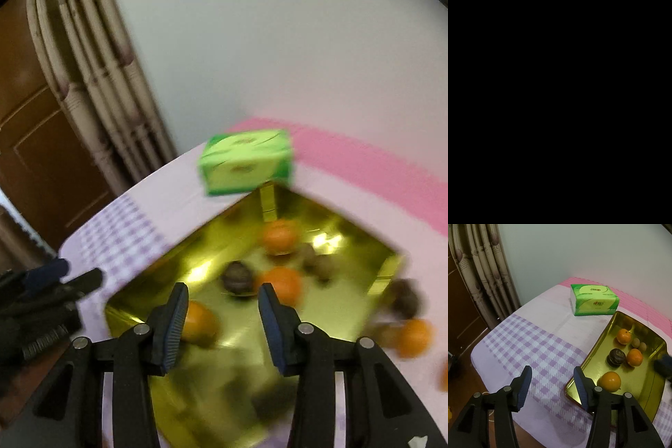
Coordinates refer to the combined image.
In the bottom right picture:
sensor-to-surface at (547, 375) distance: 19.5 cm
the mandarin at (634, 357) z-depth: 17.6 cm
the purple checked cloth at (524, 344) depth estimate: 24.3 cm
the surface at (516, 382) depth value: 8.3 cm
